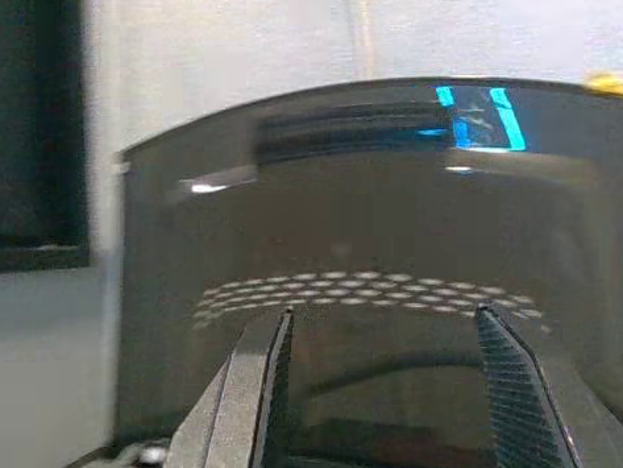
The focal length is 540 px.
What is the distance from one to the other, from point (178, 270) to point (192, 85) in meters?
0.270

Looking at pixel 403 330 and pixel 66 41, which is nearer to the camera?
pixel 403 330

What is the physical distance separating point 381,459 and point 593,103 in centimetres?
27.8

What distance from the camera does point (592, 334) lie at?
32.1 cm

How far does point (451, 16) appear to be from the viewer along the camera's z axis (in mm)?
517

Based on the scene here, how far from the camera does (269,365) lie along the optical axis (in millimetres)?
86

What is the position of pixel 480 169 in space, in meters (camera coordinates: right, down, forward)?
(0.115, -0.044, 0.362)

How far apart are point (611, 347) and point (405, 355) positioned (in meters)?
0.131

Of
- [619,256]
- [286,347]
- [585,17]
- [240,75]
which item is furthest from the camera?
[240,75]

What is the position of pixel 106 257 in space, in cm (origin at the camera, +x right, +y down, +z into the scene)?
(-26.0, 3.0, 68.4)

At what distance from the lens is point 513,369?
0.088 m

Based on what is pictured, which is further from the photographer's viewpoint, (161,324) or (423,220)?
(161,324)

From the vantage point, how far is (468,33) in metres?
0.511

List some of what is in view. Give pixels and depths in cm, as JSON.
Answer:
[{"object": "open lid", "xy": [397, 298], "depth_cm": 38.0}]

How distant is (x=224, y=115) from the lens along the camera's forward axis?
0.460 metres

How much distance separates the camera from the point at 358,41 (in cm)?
54.9

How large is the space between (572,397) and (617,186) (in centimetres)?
29.3

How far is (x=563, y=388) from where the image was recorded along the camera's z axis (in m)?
0.080
